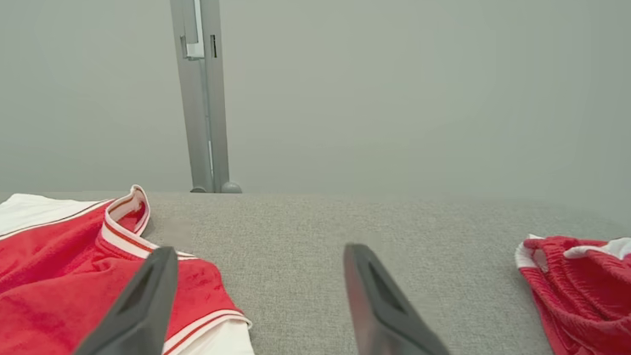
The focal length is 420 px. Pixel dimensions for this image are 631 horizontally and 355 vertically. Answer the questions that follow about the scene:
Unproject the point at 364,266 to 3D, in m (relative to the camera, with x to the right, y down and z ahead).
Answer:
(0.011, 0.021, 0.098)

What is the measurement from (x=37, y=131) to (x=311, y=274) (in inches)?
26.36

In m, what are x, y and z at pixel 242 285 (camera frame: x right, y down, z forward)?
(-0.053, 0.080, 0.299)

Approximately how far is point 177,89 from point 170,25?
0.101m

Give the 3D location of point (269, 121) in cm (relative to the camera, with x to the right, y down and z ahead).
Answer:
(-8.0, -9.6, 74.5)

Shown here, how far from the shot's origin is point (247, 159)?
0.774 metres

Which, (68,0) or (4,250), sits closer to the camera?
(4,250)

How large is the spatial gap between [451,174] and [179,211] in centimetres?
53.5

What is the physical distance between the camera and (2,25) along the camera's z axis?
645mm

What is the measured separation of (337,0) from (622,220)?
64.0 centimetres

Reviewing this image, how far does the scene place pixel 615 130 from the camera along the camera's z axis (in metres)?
0.764

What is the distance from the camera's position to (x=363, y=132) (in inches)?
29.76

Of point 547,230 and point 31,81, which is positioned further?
point 31,81

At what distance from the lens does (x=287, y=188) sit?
0.797m

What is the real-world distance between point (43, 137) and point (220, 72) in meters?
0.359

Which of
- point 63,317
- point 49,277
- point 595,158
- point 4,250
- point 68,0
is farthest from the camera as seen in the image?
point 595,158

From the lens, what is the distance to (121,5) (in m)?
0.648

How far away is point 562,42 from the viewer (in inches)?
27.92

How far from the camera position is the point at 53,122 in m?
0.714

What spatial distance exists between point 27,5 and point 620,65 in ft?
3.069

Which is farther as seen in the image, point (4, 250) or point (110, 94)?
point (110, 94)

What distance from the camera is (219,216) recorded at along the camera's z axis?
0.403 meters

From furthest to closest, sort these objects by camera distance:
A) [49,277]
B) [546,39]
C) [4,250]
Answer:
1. [546,39]
2. [4,250]
3. [49,277]
